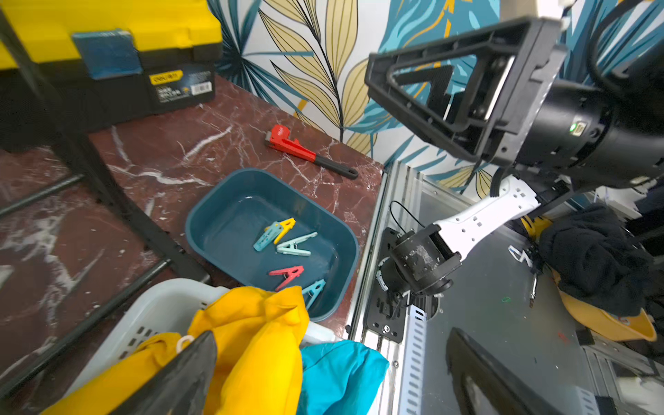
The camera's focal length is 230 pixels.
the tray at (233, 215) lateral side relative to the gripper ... left
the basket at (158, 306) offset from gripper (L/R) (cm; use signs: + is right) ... -17.8
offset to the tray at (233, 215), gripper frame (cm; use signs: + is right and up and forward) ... [-17.1, -10.9, 29.4]
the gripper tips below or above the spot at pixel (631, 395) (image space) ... above
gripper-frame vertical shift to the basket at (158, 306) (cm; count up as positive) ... -10.5
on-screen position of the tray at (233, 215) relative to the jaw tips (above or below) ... above
